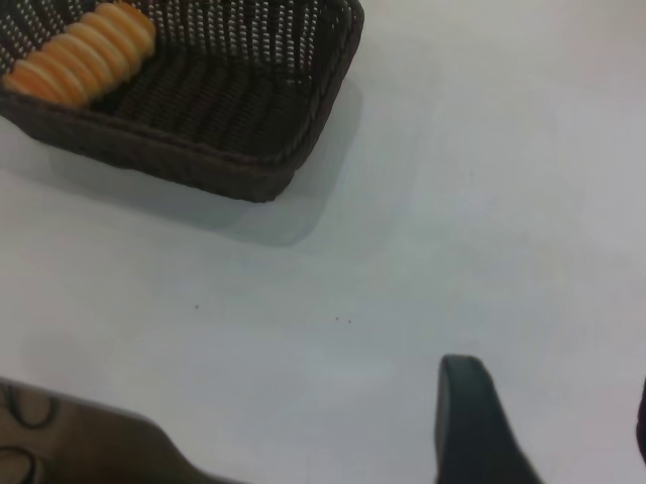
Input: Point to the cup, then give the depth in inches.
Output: no cup in view
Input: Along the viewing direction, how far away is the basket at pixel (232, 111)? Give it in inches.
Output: 22.0
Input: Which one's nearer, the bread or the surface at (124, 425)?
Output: surface at (124, 425)
